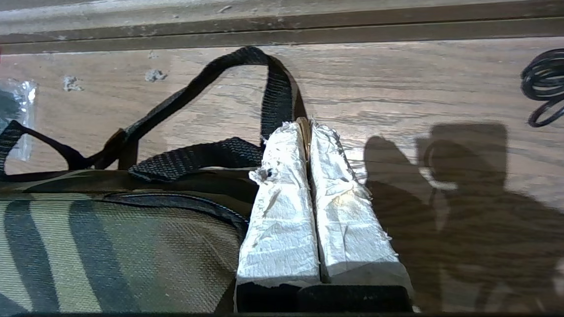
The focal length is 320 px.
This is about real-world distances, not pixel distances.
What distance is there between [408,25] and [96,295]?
0.265 m

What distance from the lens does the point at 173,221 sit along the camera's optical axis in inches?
4.84

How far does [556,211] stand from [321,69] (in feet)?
0.681

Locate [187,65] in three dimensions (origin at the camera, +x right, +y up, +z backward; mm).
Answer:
(-96, 94, -320)

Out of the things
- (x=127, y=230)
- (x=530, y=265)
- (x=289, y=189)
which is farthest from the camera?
(x=530, y=265)

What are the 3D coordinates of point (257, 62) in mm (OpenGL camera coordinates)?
(-23, 88, -290)

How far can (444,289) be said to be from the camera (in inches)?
9.99

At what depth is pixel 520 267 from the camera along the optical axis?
237 millimetres

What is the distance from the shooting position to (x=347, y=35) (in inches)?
10.55

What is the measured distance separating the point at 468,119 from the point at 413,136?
0.136ft

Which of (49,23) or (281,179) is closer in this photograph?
(281,179)

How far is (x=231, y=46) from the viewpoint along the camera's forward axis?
0.301 metres

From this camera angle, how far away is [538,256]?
23.4cm

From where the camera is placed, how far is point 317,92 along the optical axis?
28.4cm

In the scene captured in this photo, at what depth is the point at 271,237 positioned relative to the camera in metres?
0.079

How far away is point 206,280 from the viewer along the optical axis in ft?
0.390

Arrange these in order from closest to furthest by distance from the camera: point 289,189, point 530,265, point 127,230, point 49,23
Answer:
point 289,189, point 127,230, point 530,265, point 49,23

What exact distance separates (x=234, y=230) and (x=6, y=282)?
112 millimetres

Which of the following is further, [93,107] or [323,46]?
[93,107]

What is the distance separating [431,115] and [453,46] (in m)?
0.056

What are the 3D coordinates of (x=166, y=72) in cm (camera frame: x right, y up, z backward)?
(-12.2, 9.1, -33.1)

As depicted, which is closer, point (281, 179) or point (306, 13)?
point (281, 179)

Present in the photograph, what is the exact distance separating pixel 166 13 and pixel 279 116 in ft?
0.442
